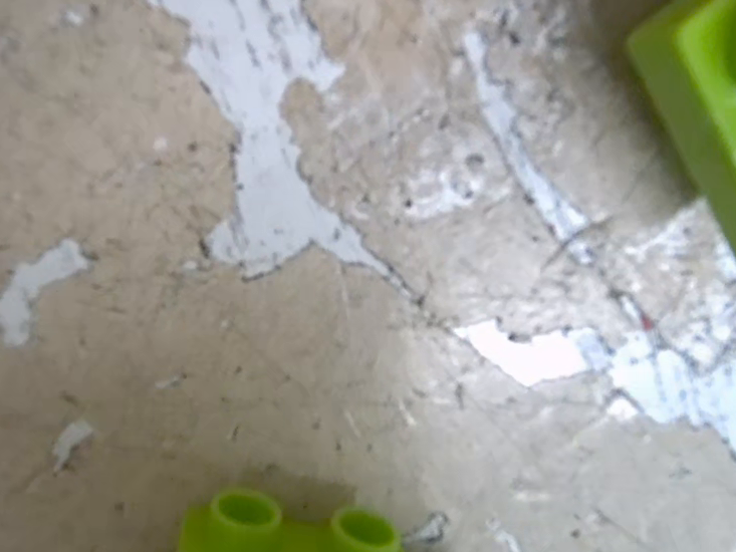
**Point <722, 281> is how far from the camera?**
That's 4.0 inches.

**Point <728, 360> vs point <733, 4>: is the first one farther from the camera?**
yes

**From the camera, how far is point <466, 297>?**
It's 3.7 inches away.

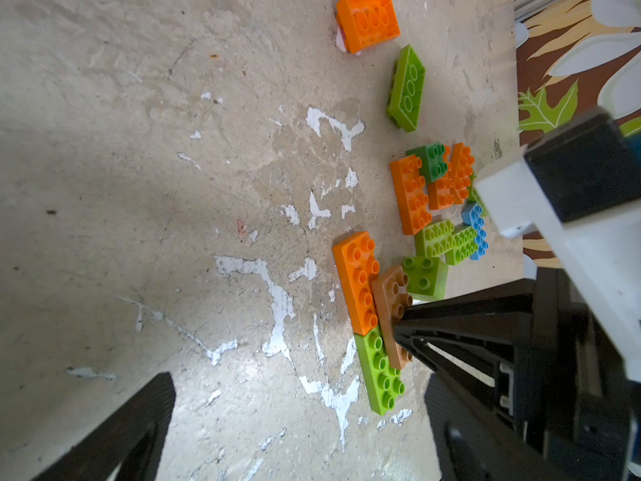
**The blue brick located at <481, 240> is how far from the camera?**
That's 14.4 inches.

**Point <327, 112> vs the dark green brick located at <432, 160>: is the first one farther from the camera?**
no

**From the camera, how far is point <87, 287>?**
It's 3.8 inches away.

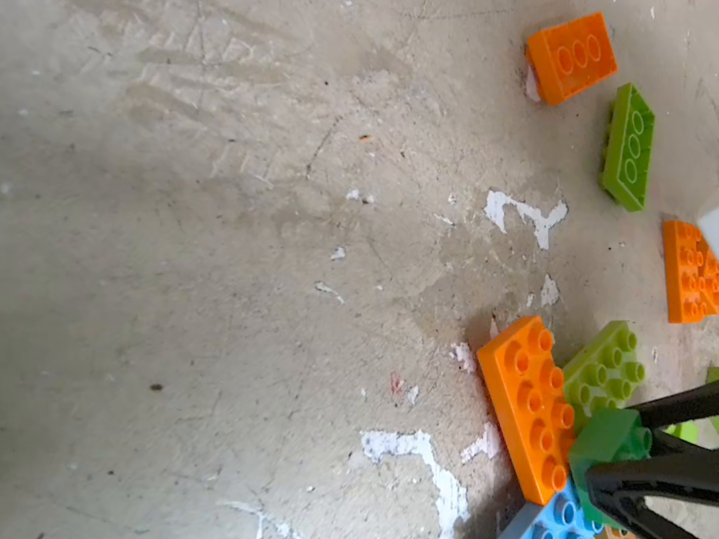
**Point <550, 503> is how far from the camera?**
That's 7.5 inches.

**Point <14, 410> vs point <652, 98>: is the first one farther from the camera?**
no

**From the camera, how far is point <493, 64>?**
It's 9.0 inches away.

